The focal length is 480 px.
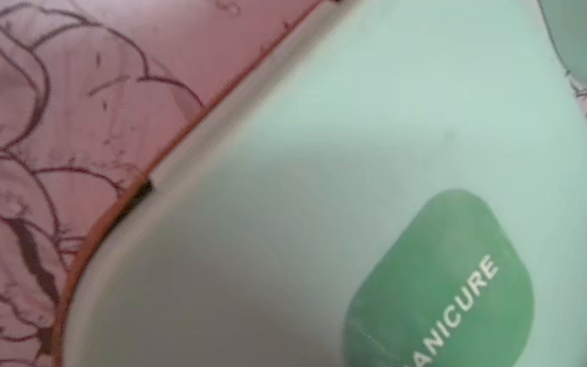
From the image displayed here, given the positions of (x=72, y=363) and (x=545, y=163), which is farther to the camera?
(x=545, y=163)

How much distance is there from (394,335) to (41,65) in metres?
0.073

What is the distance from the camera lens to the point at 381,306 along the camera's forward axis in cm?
8.2

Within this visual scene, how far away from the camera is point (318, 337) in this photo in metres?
0.078

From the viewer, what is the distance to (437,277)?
3.39 inches

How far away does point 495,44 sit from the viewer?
9.1 cm

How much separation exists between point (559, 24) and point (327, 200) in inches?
3.69

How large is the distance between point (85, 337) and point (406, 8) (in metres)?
0.069

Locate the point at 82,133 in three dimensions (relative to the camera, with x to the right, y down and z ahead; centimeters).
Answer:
(-3.5, -0.7, 8.6)

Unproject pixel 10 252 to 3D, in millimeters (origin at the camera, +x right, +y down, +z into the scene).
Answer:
(-46, 11, 82)

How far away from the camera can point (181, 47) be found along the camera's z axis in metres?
0.092

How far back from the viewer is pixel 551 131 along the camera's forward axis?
9.9cm

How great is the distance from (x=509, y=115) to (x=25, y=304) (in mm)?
93

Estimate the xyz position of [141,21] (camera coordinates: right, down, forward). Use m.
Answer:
(-0.026, -0.026, 0.089)

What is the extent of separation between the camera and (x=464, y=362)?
0.295ft

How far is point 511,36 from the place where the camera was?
3.65 inches

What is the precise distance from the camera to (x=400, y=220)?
83 mm

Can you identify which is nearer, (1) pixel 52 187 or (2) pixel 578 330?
(1) pixel 52 187

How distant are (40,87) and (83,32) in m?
0.011
